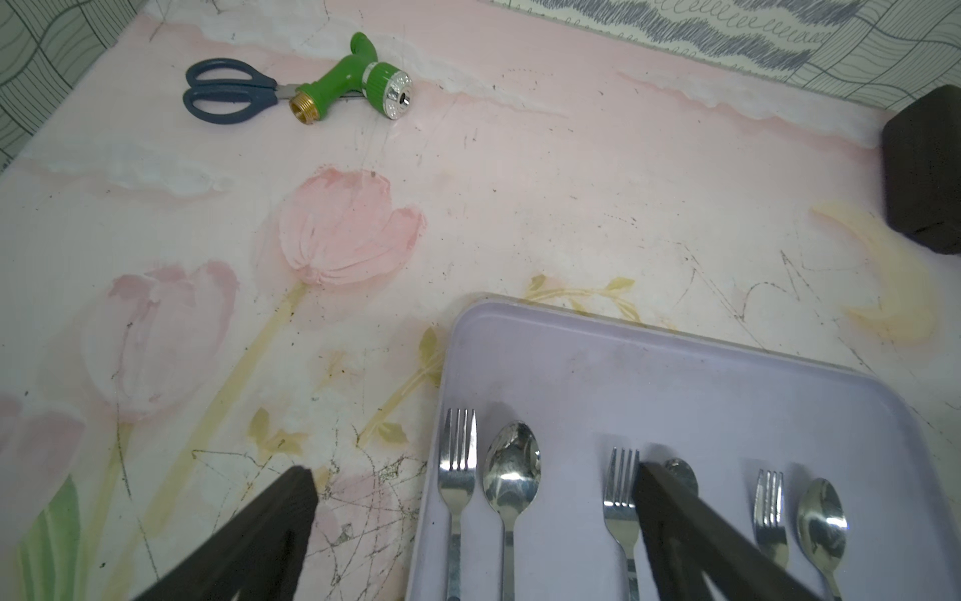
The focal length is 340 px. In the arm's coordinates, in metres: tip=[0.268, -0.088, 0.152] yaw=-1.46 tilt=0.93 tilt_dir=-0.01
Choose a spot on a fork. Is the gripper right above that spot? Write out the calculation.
Fork: at (458, 434)
Going straight down, the gripper lands at: (443, 475)
Error right in the picture ≈ 0.010 m
Error up in the picture ≈ 0.023 m
Picture right, in the arm's axes = (cos(yaw), sin(yaw)) = (cos(-1.46), sin(-1.46)) = (0.111, -0.994)
Picture up, in the arm's axes = (-sin(yaw), cos(yaw)) = (0.994, 0.111)
Move = error right * picture right + error up * picture up = 0.010 * (0.111, -0.994) + 0.023 * (0.994, 0.111) = (0.024, -0.007) m
Goal = tip + move = (0.268, -0.088) + (0.024, -0.007) = (0.292, -0.095) m
Distance to move = sqrt(0.024^2 + (-0.007)^2) = 0.025 m
Lined up (within 0.02 m)? 0.025 >= 0.02, so no
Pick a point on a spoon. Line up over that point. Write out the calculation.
Spoon: at (822, 522)
Going straight down, the gripper lands at: (443, 475)
Error right in the picture ≈ 0.263 m
Error up in the picture ≈ -0.027 m
Picture right, in the arm's axes = (cos(yaw), sin(yaw)) = (cos(-1.46), sin(-1.46)) = (0.111, -0.994)
Picture up, in the arm's axes = (-sin(yaw), cos(yaw)) = (0.994, 0.111)
Move = error right * picture right + error up * picture up = 0.263 * (0.111, -0.994) + (-0.027) * (0.994, 0.111) = (0.002, -0.264) m
Goal = tip + move = (0.268, -0.088) + (0.002, -0.264) = (0.270, -0.352) m
Distance to move = sqrt(0.002^2 + (-0.264)^2) = 0.264 m
Lined up before the move (within 0.02 m)? 0.264 >= 0.02, so no
